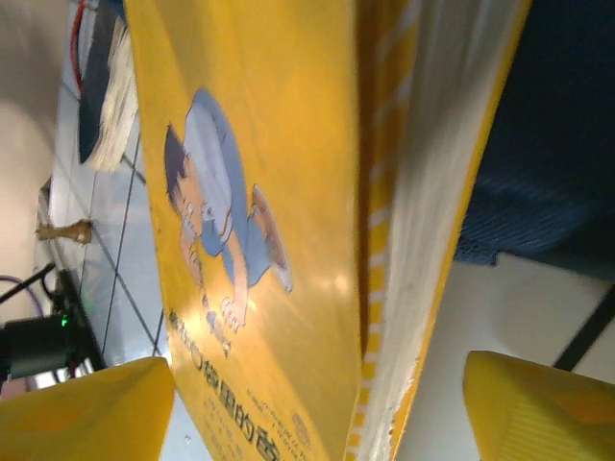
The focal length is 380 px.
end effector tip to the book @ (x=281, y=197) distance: 4.8 centimeters.
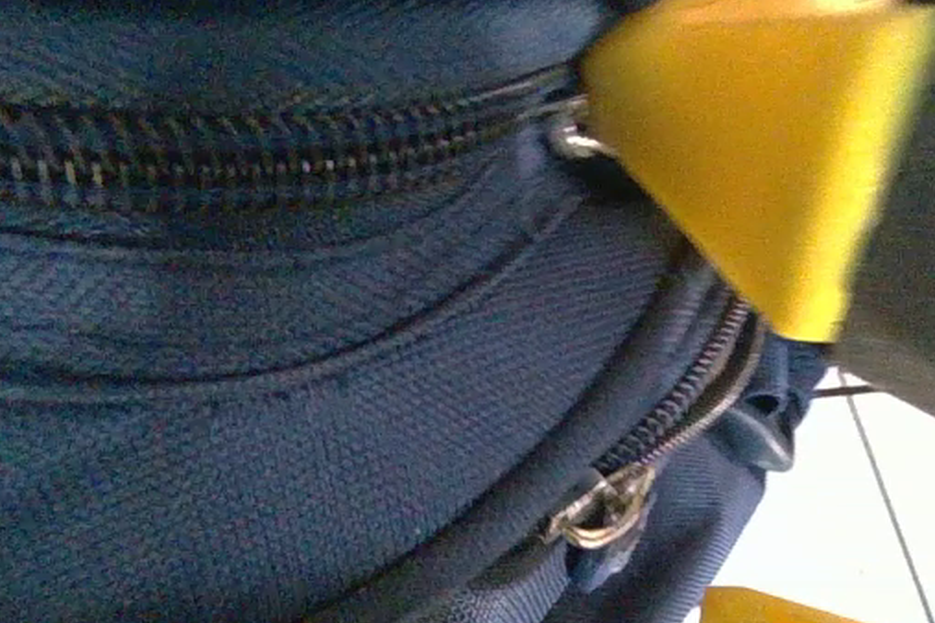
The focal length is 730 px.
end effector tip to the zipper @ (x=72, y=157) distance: 7.2 centimeters.
